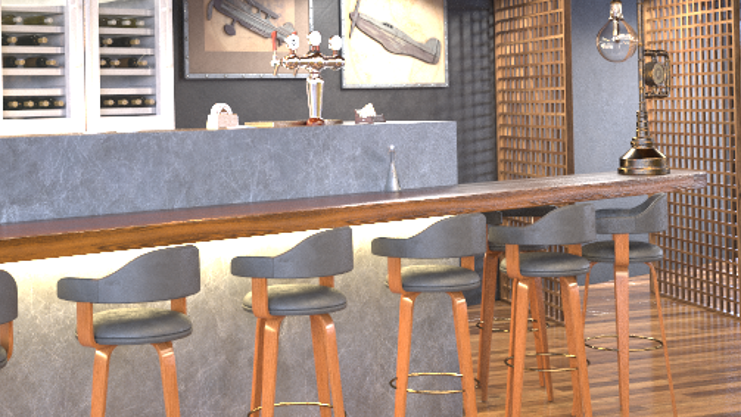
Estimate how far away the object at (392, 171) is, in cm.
583.7
